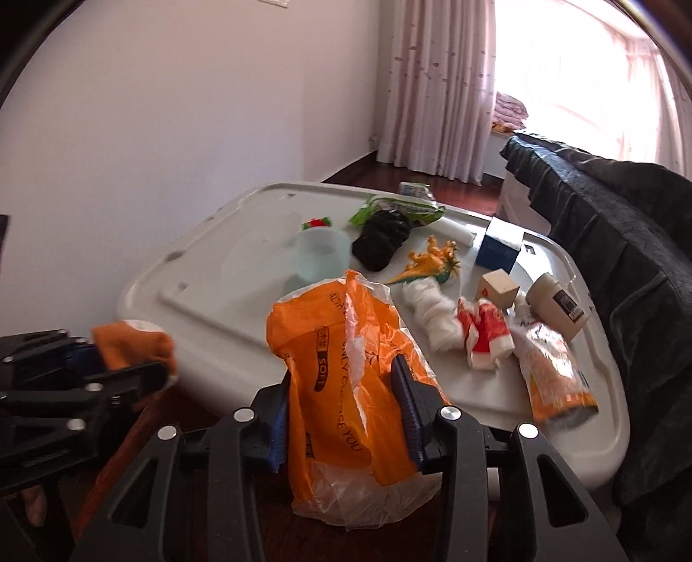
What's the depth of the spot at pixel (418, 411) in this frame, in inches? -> ~3.1 in
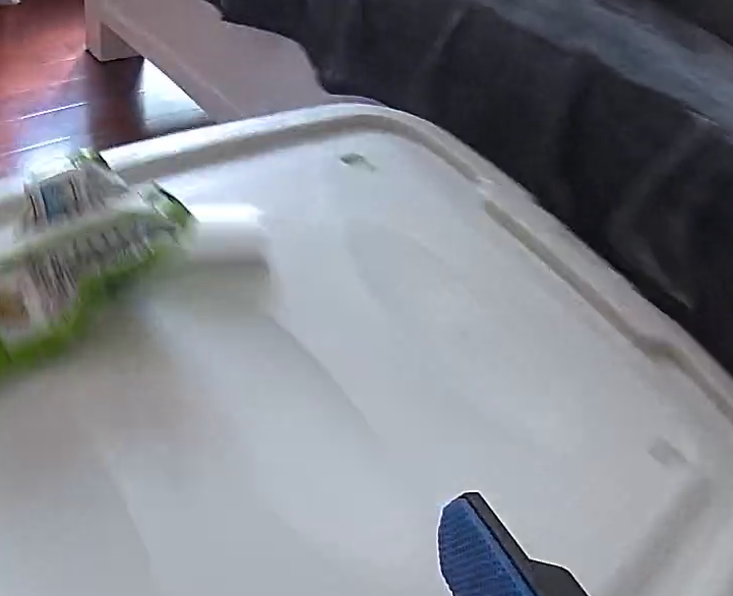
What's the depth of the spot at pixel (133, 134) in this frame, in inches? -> ~43.4 in
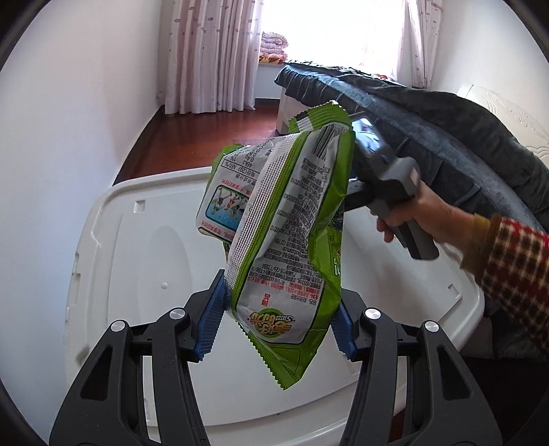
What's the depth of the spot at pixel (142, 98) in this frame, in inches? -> ~39.4 in
